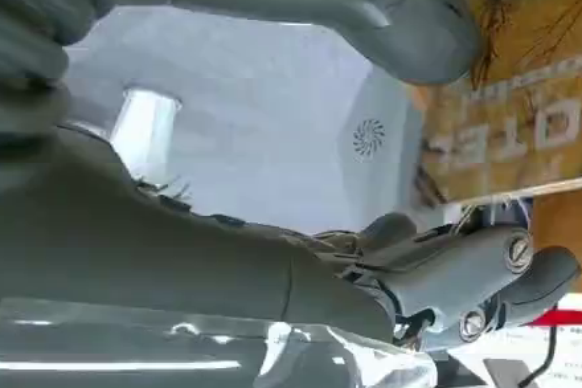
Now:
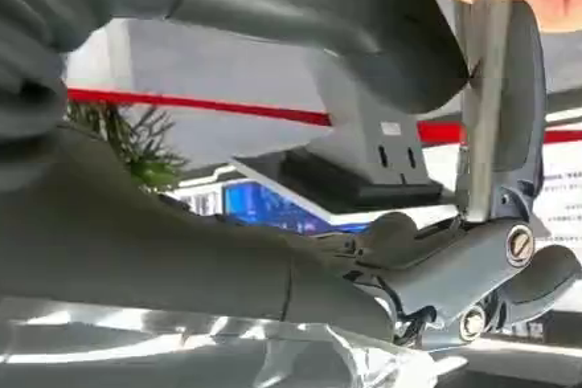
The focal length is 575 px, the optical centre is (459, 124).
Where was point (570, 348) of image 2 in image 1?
out of view
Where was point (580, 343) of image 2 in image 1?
out of view
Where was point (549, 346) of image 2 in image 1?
out of view
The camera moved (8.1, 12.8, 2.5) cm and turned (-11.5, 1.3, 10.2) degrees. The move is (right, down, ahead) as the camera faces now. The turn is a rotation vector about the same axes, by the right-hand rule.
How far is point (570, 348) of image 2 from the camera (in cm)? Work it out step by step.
Same point in image 1: out of view, so can't triangulate
Depth by eye ~ 549.0 cm
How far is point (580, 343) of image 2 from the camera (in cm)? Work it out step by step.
Same point in image 1: out of view, so can't triangulate
Depth by eye ~ 543.2 cm
